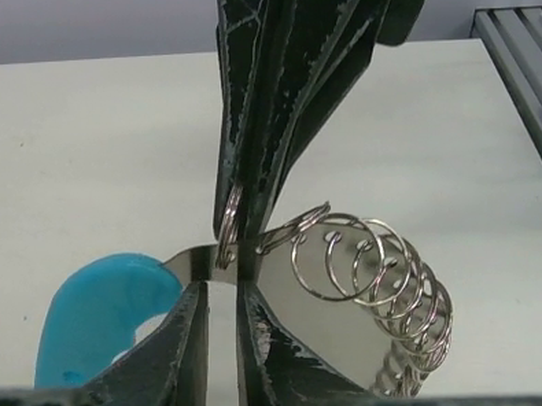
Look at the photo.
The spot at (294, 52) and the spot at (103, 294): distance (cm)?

8.2 cm

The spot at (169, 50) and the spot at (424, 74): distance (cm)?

32.8 cm

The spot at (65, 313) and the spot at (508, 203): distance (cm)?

33.4 cm

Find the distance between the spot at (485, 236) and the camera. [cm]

36.9 cm

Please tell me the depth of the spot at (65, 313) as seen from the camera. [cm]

15.0 cm

